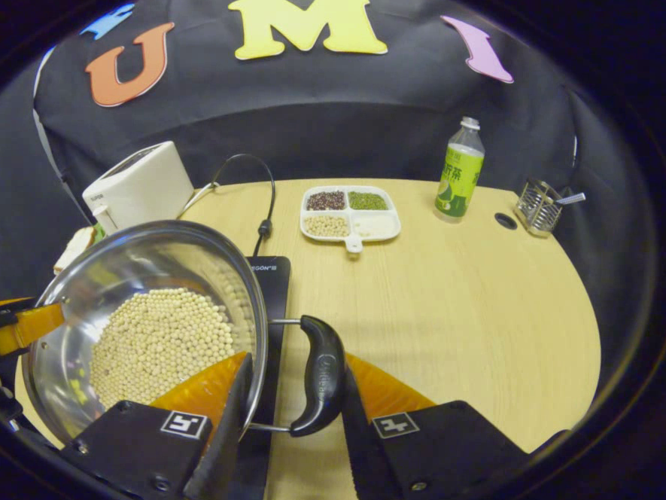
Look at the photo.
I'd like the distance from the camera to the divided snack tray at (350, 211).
~39.5 cm
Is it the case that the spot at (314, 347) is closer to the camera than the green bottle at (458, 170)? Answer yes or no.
Yes
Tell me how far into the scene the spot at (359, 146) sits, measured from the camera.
~56.4 cm
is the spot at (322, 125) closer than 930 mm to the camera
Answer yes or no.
Yes
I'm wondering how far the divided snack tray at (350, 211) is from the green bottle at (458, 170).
~20.1 cm
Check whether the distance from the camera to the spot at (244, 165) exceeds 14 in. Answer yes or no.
Yes
